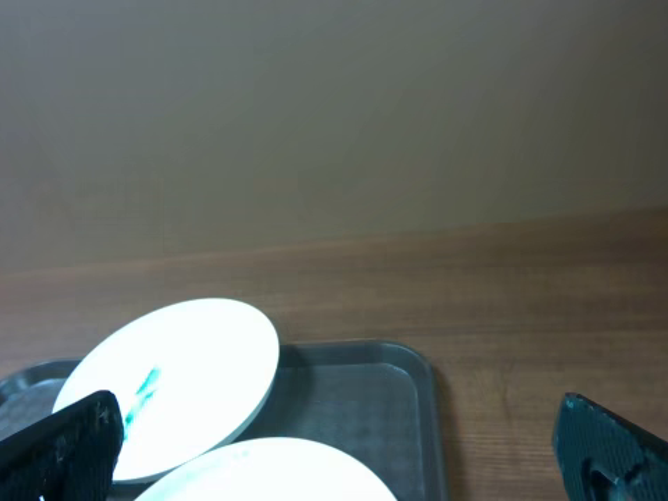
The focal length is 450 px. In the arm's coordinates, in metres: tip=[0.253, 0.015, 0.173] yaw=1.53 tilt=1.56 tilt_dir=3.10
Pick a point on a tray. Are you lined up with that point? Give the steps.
Tray: at (352, 391)
Where the gripper would land if lowered straight down: below the picture
Error right in the picture ≈ -0.017 m
Error up in the picture ≈ 0.206 m
Picture right, in the arm's axes = (cos(yaw), sin(yaw)) = (cos(1.53), sin(1.53)) = (0.041, 0.999)
Picture up, in the arm's axes = (-sin(yaw), cos(yaw)) = (-0.999, 0.041)
Move = error right · picture right + error up · picture up = -0.017 · (0.041, 0.999) + 0.206 · (-0.999, 0.041) = (-0.206, -0.009) m
Target = tip + move = (0.253, 0.015) + (-0.206, -0.009) = (0.047, 0.006) m
Distance to move = √((-0.206)² + (-0.009)²) = 0.206 m
Lined up (within 0.02 m)? 0.206 ≥ 0.02, so no
